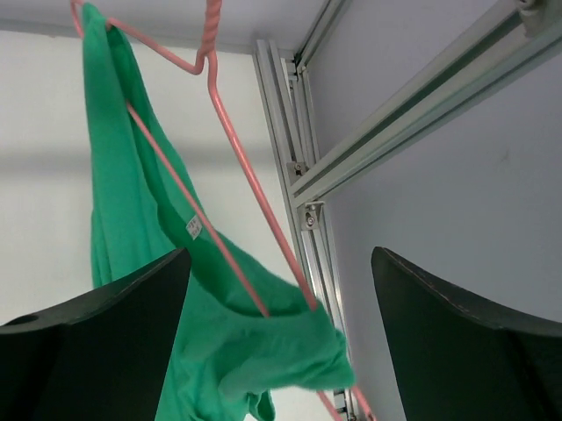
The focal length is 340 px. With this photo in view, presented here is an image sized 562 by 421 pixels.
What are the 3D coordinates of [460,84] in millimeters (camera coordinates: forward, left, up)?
(250, -131, 96)

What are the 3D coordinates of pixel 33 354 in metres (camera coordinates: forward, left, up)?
(0.058, 0.042, -0.024)

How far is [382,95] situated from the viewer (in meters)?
0.489

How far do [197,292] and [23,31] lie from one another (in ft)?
1.778

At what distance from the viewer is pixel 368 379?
1.817 feet

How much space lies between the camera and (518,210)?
0.288 metres

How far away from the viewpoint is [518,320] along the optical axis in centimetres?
7.2

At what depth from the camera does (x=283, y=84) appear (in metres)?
0.631

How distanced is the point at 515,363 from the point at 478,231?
309 millimetres

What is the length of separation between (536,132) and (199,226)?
0.922 ft

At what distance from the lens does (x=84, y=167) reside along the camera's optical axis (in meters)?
0.522

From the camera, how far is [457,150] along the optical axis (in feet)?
1.119

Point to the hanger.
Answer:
(248, 172)

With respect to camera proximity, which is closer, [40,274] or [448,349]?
[448,349]

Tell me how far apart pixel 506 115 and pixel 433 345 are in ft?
0.915

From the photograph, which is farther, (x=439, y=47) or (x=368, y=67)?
(x=368, y=67)

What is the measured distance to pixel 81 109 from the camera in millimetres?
541

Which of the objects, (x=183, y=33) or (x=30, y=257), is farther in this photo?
(x=183, y=33)
